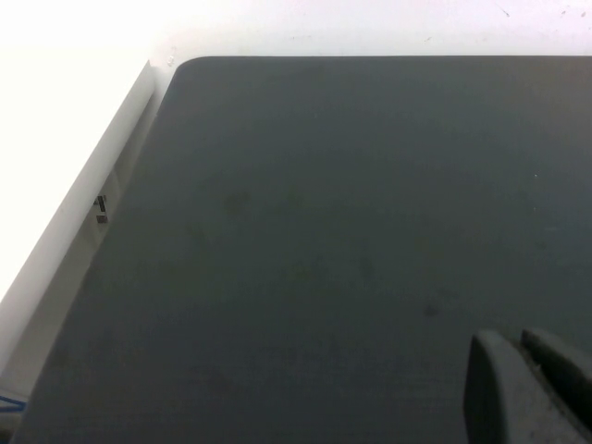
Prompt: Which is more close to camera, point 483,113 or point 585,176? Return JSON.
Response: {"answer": "point 585,176"}

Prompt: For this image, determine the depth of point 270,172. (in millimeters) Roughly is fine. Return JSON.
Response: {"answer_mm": 438}

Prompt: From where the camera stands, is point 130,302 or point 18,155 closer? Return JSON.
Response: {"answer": "point 130,302"}

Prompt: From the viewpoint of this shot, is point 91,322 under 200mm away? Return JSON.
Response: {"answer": false}

